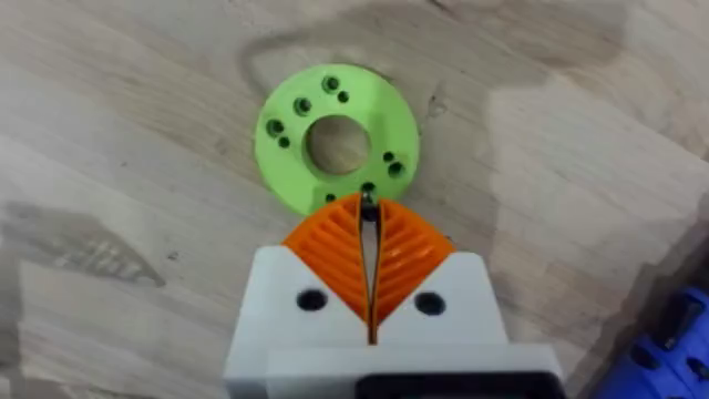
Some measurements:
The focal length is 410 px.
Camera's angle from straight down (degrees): 20°
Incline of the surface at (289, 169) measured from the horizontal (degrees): 2°
